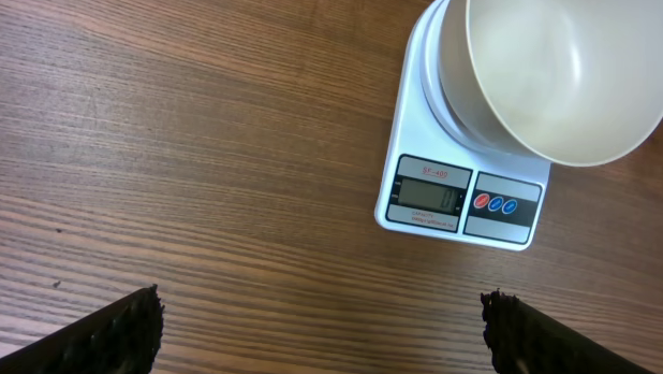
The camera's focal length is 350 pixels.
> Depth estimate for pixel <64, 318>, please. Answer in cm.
Around 24.5 cm
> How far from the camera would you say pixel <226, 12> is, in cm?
Around 26.5 cm
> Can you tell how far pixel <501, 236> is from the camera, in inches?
Around 12.0 in
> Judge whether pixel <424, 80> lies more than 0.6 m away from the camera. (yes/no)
No
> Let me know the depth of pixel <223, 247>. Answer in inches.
Around 10.6 in
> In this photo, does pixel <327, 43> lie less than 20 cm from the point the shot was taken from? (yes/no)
No
